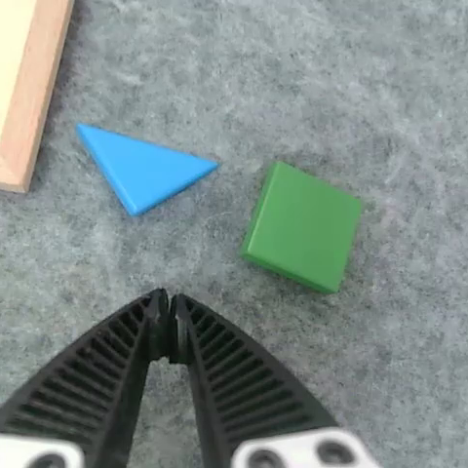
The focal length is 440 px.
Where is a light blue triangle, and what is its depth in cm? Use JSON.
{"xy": [146, 173], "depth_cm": 14.4}
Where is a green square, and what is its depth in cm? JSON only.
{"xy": [304, 223], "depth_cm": 15.2}
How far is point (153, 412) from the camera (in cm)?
13.9
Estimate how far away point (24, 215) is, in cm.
14.1
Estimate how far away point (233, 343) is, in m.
0.107
